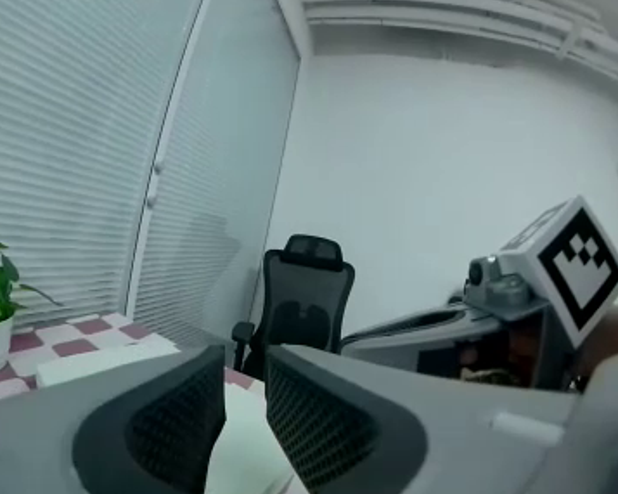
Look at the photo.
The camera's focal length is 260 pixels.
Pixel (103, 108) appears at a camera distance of 17.7in.
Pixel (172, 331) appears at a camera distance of 36.8in.
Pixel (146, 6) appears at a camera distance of 17.7in.
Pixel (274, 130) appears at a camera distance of 60.9in.
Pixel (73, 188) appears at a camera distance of 17.1in.
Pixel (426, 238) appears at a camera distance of 70.1in.
